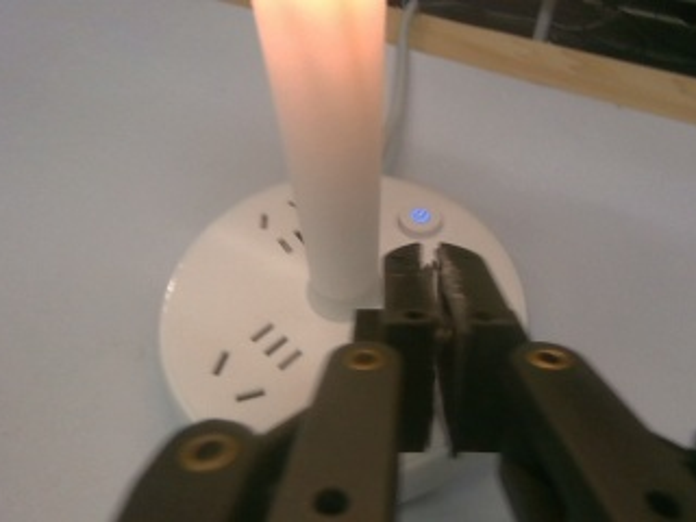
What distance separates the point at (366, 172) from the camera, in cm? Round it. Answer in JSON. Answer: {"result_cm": 11}
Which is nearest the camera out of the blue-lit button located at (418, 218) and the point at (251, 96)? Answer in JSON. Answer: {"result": "blue-lit button located at (418, 218)"}
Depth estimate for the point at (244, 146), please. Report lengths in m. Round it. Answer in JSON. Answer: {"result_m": 0.25}
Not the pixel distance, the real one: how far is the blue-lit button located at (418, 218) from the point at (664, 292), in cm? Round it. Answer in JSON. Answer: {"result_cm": 11}
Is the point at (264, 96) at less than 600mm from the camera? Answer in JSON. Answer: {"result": true}
